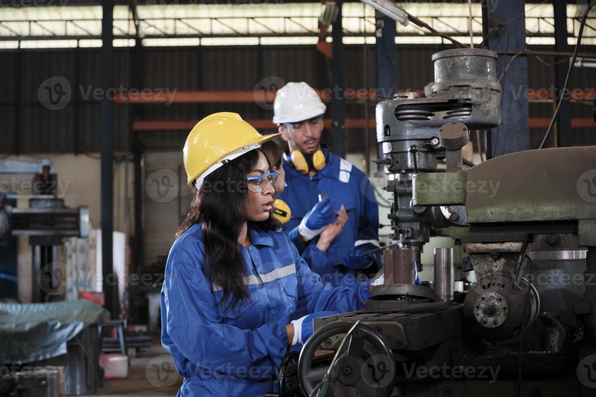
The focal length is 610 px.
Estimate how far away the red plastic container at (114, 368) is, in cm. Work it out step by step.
Edge pixels: (100, 365), (129, 365)
True size: about 27.0 cm
Apparent size = 129 - 100 = 29 px
Depth = focal length * true size / apparent size = 610 * 27.0 / 29 = 567.9 cm
